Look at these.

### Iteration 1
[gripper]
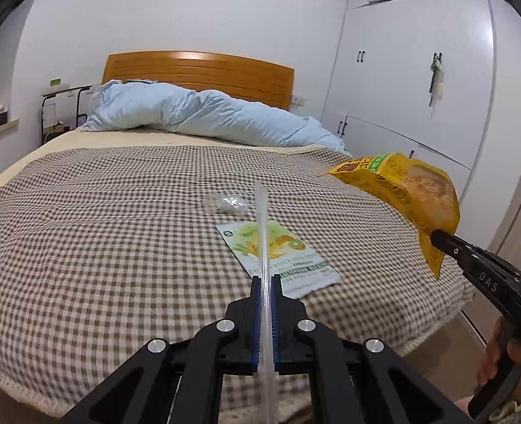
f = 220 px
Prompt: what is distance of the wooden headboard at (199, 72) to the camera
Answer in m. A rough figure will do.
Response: ~1.63 metres

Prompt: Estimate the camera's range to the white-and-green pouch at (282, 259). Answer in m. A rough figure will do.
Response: ~0.31 metres

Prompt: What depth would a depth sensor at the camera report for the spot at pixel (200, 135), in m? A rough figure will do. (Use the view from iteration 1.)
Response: ~0.98 metres


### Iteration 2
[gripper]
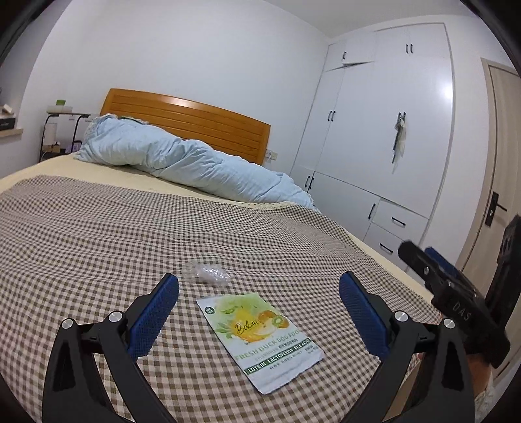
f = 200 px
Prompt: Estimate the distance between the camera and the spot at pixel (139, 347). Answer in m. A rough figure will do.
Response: ~0.06 metres

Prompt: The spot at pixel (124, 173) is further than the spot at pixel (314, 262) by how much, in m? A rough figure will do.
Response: ~0.32 metres

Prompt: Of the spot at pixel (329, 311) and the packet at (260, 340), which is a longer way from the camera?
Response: the spot at pixel (329, 311)

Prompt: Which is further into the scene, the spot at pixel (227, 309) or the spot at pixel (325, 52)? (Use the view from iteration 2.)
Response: the spot at pixel (325, 52)

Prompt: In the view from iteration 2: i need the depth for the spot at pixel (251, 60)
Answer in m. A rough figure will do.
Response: ~1.70 metres

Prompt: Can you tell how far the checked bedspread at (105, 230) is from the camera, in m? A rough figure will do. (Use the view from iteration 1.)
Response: ~0.28 metres

